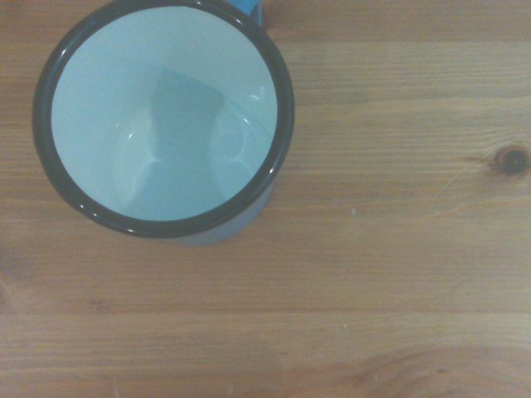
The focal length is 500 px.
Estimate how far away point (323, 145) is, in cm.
25.4
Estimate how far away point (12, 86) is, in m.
0.26
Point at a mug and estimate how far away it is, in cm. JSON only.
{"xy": [164, 104], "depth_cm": 25.5}
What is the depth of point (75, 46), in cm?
17.9
